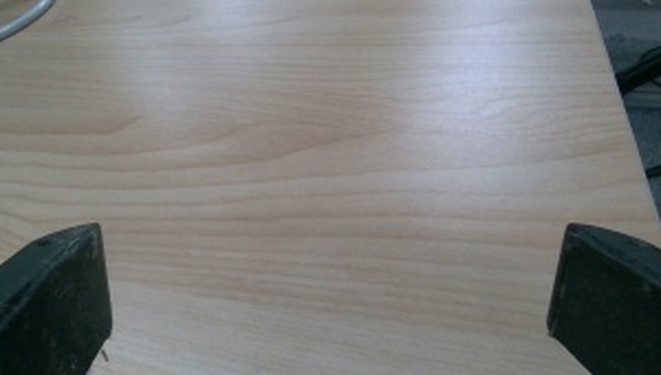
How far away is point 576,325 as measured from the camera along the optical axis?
0.091 metres

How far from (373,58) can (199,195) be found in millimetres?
111

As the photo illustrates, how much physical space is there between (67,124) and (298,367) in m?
0.163

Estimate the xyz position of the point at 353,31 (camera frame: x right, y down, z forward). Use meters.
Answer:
(0.011, -0.080, 0.255)

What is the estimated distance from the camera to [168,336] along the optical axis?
0.137 metres

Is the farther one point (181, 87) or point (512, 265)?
point (181, 87)

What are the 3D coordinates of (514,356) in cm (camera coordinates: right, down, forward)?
(4.9, 4.5, 13.0)

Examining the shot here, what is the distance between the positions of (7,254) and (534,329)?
175 mm

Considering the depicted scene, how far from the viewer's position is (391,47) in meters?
0.241

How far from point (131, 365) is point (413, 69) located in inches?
6.72

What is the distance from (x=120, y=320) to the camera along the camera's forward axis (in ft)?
0.464

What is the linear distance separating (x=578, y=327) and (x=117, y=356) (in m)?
0.119

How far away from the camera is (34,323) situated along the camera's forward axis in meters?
0.065

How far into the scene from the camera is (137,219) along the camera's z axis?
6.69 inches

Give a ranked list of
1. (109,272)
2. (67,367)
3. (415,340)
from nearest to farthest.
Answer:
(67,367) → (415,340) → (109,272)

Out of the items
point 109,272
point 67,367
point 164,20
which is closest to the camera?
point 67,367

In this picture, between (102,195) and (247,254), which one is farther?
(102,195)

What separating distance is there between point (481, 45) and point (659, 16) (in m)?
1.791

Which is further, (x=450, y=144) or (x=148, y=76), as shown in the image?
(x=148, y=76)

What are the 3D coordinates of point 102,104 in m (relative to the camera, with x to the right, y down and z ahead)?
(-0.110, -0.040, 0.224)

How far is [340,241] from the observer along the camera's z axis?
0.159m

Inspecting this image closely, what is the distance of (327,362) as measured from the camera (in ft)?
0.426

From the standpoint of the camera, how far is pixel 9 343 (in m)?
0.059
